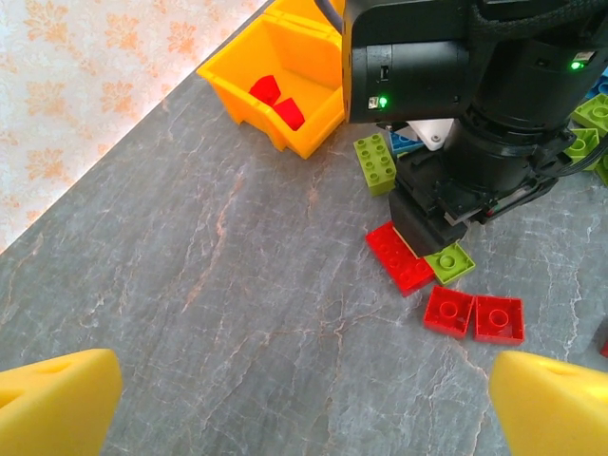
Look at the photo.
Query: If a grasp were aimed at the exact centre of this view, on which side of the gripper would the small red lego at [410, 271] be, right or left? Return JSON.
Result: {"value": "right"}
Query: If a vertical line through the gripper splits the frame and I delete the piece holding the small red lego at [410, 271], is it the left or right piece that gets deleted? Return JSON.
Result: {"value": "right"}
